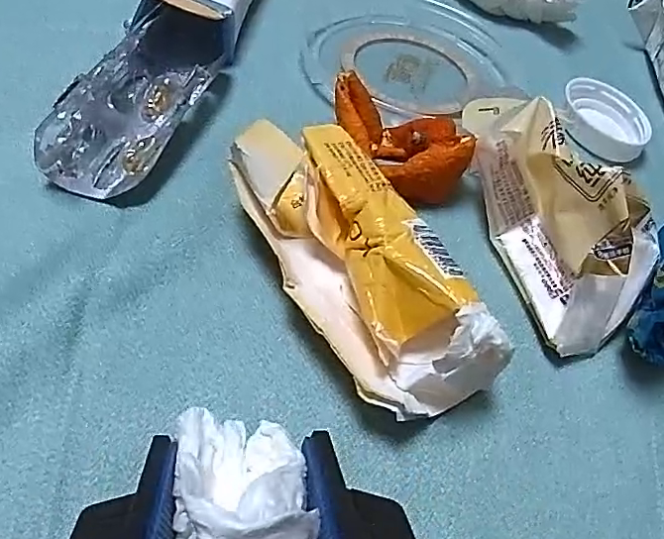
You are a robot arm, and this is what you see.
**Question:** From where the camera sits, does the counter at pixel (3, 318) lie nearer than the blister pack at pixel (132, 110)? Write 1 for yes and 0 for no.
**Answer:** 1

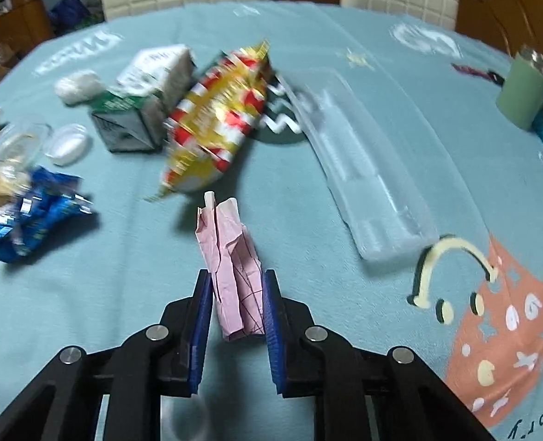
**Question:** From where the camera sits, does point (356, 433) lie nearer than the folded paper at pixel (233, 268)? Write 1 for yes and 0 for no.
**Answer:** 1

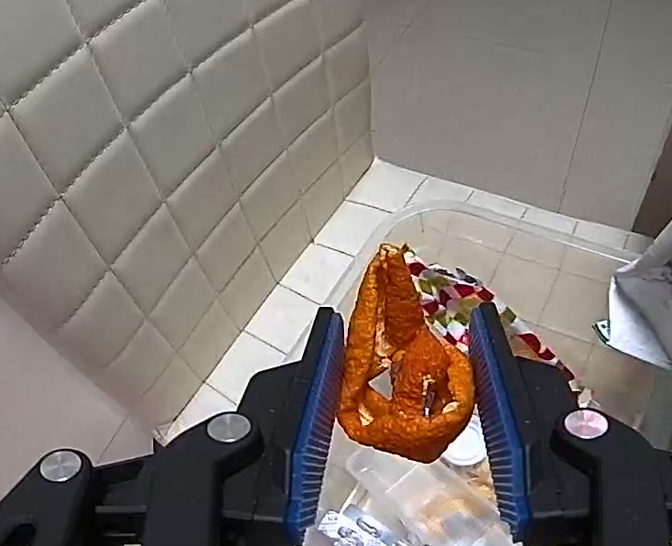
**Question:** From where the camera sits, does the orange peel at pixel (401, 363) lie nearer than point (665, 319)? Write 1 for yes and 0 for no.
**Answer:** 1

